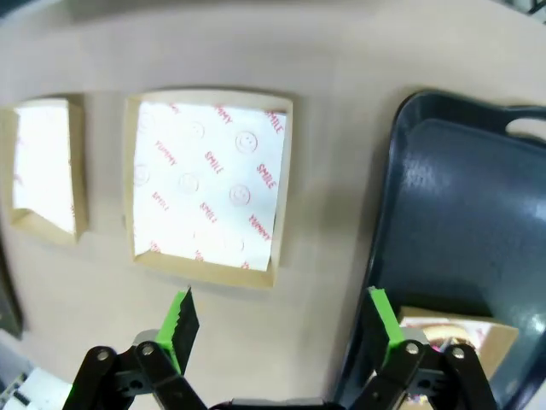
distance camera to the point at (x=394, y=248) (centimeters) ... 24.1
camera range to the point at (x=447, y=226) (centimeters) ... 22.8
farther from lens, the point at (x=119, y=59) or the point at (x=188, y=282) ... point at (x=188, y=282)
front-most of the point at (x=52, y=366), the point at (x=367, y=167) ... point at (x=367, y=167)
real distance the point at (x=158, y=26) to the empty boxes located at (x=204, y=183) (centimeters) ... 14.3
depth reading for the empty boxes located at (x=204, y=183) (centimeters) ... 25.1
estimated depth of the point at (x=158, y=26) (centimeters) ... 21.7
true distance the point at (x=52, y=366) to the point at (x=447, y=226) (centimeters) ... 63.3
